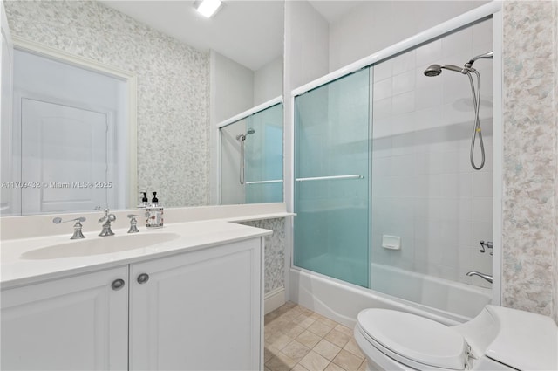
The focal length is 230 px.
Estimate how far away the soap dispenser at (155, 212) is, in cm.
109.0
